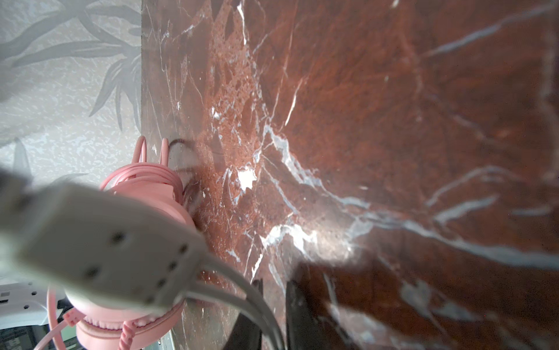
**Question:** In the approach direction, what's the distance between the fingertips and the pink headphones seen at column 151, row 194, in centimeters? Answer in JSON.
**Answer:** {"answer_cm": 9.8}

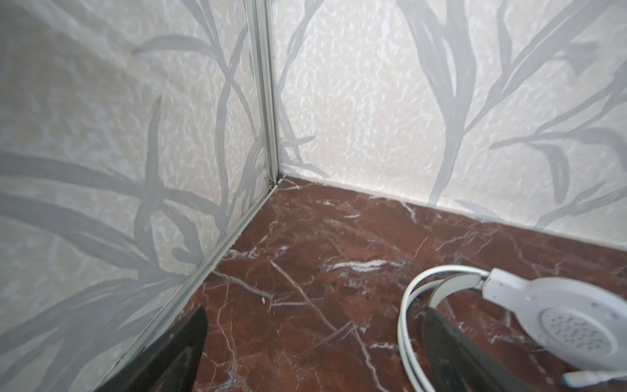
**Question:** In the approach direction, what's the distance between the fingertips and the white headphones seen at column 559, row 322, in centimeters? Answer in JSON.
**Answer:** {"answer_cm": 9.3}

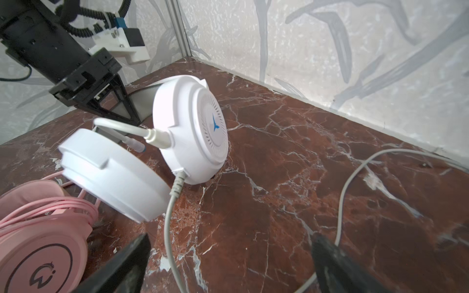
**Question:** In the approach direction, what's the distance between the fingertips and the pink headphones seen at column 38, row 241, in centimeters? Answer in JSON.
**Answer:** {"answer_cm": 4.9}

